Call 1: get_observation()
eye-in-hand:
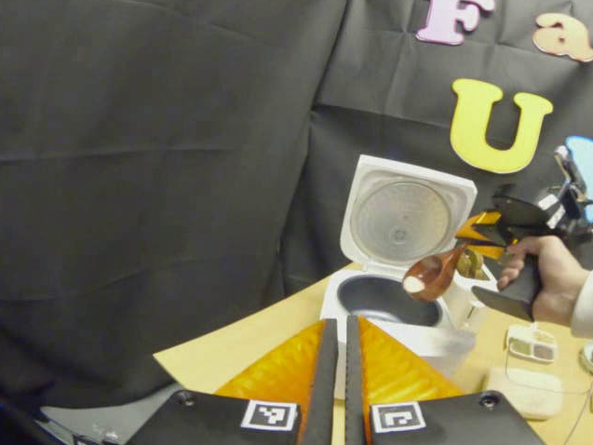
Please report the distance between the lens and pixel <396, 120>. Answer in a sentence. It's 96.5 cm away.
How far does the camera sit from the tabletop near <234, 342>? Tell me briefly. Depth: 57.0 cm.
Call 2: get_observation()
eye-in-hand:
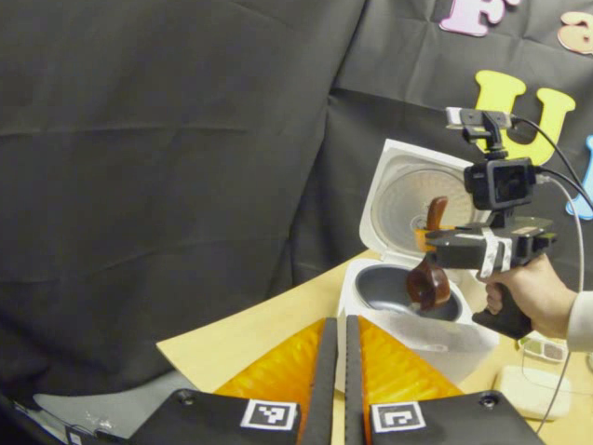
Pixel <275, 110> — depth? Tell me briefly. Around 89.9 cm.
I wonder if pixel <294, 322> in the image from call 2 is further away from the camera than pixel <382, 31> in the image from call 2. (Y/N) N
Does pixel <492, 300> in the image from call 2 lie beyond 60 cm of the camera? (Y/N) N
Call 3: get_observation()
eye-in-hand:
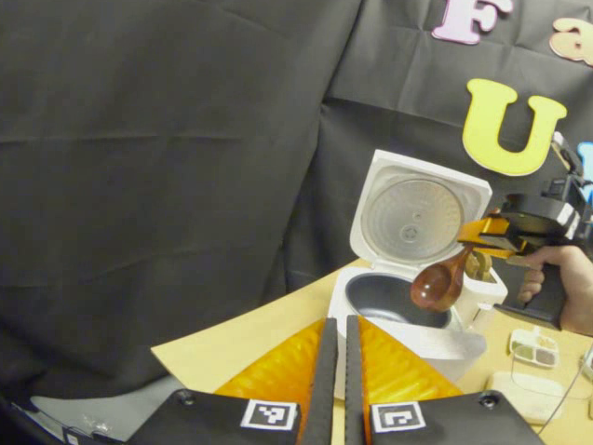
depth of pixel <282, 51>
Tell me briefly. Depth: 82.2 cm.
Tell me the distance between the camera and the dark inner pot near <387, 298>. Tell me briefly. 61.4 cm from the camera.
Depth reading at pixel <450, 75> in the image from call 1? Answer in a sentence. Its depth is about 82.8 cm.
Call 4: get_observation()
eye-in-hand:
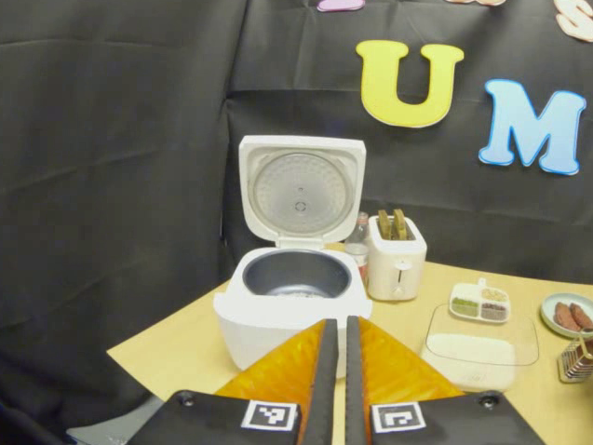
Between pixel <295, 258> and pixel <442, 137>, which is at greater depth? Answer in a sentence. I think pixel <442, 137>.
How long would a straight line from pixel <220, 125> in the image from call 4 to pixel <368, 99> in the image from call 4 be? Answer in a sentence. I get 58.4 cm.
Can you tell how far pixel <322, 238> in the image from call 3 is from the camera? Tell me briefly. Roughly 120.5 cm from the viewpoint.
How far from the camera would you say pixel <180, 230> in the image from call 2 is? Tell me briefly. About 84.9 cm.
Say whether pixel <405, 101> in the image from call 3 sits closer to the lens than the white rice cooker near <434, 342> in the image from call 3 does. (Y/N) N
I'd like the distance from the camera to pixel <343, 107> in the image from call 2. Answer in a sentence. The depth is 104.8 cm.
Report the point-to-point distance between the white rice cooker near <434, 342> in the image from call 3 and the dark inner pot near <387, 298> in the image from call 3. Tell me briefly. Approximately 24.9 cm.
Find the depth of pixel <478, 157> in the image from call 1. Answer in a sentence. It's about 81.9 cm away.
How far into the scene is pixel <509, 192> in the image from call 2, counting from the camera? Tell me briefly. Close to 23.5 cm.
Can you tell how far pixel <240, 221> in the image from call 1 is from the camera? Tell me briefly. Somewhere near 103.8 cm.
